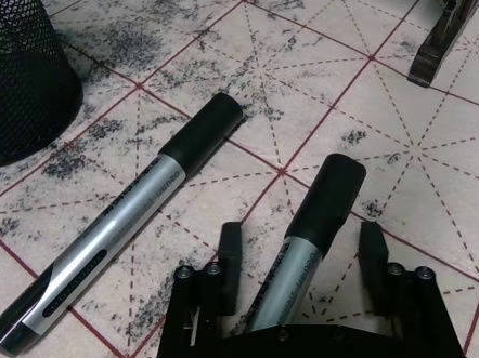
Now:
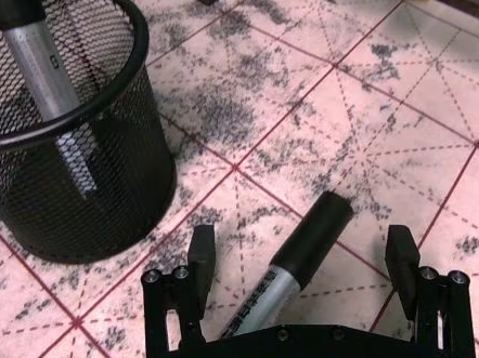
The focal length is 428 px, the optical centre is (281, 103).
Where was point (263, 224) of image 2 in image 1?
[161, 129]
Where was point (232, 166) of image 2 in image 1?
[136, 84]
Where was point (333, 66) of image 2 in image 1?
[241, 0]
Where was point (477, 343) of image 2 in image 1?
[353, 214]
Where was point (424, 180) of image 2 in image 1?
[317, 87]
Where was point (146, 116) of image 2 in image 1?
[29, 15]
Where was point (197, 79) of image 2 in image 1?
[111, 17]
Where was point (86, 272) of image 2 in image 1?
out of view
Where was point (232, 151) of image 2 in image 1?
[137, 73]
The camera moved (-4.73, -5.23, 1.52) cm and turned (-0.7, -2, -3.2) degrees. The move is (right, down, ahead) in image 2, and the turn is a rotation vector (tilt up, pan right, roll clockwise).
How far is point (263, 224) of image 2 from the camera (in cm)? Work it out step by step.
Match in image 1: (161, 129)
Lens distortion: small
With the camera's turn undone = (161, 129) rotated by (0.7, 2, 3.2) degrees = (176, 117)
Disparity in y = 117 - 224 = -107 px
Pixels from centre = 117 - 103 = 14 px
Depth = (focal length · move down - pixels from centre · move ahead) / disparity = (428 · (-5.23) - 14 · 1.52) / (-107) = (-2238.44 - 21.28) / (-107) = -2259.72 / (-107) = 21.1 cm
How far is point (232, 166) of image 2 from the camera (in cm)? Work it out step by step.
Match in image 1: (136, 84)
Lens distortion: small
With the camera's turn undone = (136, 84) rotated by (0.7, 2, 3.2) degrees = (154, 71)
Disparity in y = 71 - 166 = -95 px
Pixels from centre = 71 - 103 = -32 px
Depth = (focal length · move down - pixels from centre · move ahead) / disparity = (428 · (-5.23) - (-32) · 1.52) / (-95) = (-2238.44 - (-48.64)) / (-95) = -2189.8 / (-95) = 23.1 cm
